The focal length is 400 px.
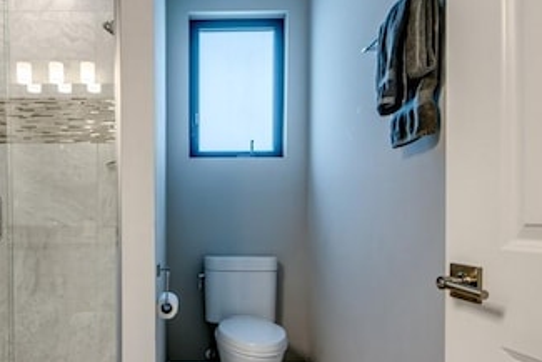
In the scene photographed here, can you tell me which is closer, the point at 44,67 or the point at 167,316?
the point at 167,316

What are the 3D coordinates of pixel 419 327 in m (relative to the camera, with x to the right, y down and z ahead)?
(0.47, 0.50, 1.49)

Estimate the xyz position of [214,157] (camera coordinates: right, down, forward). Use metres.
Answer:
(-0.39, -0.14, 2.62)

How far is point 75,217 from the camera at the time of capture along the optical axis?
1.92 meters

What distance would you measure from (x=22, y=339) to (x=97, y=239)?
26.2 inches

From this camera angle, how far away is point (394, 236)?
5.49 ft

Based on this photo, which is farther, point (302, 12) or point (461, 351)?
point (302, 12)

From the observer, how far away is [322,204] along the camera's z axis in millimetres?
2453

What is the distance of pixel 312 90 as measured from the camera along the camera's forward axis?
2670 mm

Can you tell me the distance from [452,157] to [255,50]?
2089 millimetres

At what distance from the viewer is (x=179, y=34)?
8.55 feet

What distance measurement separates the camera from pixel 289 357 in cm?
259

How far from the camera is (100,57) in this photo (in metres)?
1.97

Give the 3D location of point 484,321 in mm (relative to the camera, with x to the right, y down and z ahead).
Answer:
(374, 266, 852)

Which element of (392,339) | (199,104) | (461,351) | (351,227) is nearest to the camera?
(461,351)

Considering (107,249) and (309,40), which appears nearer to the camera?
(107,249)

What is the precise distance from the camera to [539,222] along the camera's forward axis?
77 centimetres

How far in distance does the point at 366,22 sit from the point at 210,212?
1.31 m

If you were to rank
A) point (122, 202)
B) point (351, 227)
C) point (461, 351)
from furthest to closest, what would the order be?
point (351, 227), point (122, 202), point (461, 351)

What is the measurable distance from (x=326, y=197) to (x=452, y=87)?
1.47 m

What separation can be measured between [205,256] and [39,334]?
1.08 meters

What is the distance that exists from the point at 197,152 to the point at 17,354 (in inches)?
62.4

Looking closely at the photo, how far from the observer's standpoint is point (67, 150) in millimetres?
1945
